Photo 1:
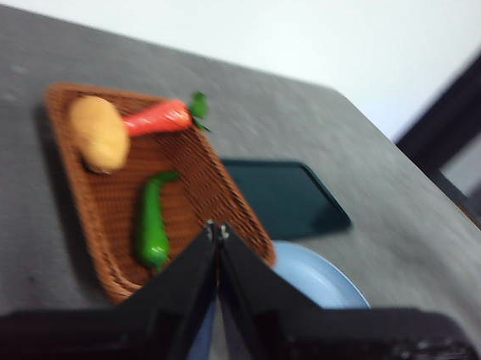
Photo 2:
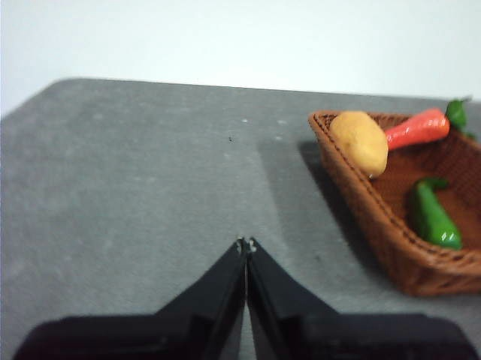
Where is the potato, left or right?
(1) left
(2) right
2
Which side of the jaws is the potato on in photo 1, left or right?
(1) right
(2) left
2
